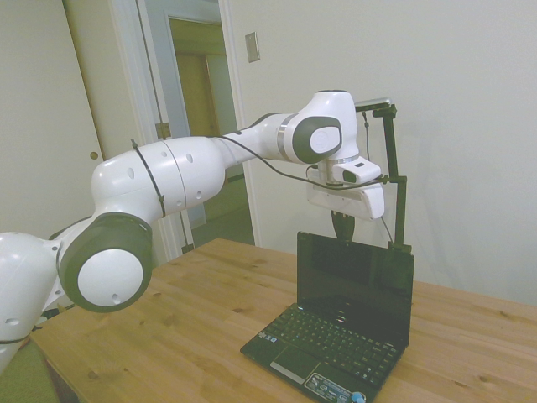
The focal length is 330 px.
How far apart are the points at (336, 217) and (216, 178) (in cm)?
34.7
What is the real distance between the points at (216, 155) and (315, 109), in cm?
21.8
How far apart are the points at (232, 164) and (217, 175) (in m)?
0.145
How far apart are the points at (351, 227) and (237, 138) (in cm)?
31.7
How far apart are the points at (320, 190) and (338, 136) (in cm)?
16.6
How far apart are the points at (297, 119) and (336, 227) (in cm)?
28.0
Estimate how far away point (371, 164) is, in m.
0.655
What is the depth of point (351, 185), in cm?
65.1
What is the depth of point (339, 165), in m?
0.653
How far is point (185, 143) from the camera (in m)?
0.478
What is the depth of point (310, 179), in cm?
76.5
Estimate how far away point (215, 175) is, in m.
0.491
